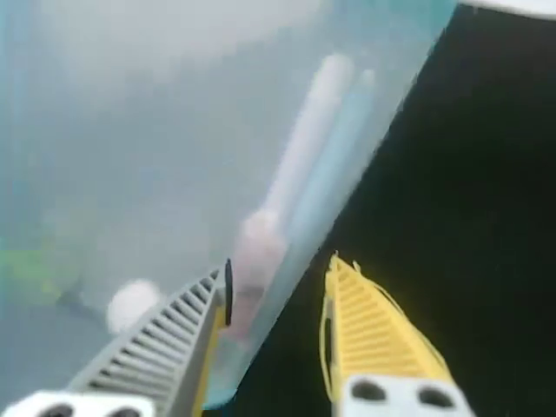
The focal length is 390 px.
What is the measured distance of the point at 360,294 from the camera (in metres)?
0.106

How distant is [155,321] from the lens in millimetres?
92

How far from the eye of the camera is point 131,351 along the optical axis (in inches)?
3.26

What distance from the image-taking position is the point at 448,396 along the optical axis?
73 mm

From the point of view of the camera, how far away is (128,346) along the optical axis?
84 mm

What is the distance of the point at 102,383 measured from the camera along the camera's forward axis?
0.246 feet

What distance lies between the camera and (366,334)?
9.3 centimetres

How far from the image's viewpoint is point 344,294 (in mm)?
107
